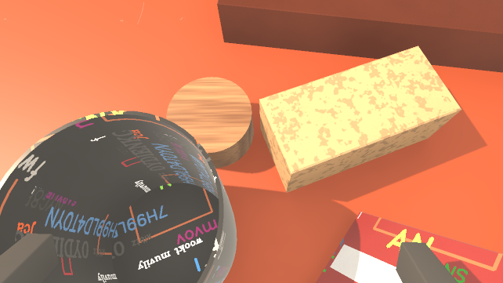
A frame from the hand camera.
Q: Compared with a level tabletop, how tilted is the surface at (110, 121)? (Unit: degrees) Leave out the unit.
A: 90
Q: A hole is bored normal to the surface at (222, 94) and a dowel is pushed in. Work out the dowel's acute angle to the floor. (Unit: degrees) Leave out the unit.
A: 90
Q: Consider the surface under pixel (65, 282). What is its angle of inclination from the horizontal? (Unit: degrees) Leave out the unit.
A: 88
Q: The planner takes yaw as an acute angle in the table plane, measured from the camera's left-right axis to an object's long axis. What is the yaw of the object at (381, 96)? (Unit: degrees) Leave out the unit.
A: 20
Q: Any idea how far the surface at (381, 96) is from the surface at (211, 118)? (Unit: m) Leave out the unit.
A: 0.09
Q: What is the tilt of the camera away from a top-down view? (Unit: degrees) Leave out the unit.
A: 22
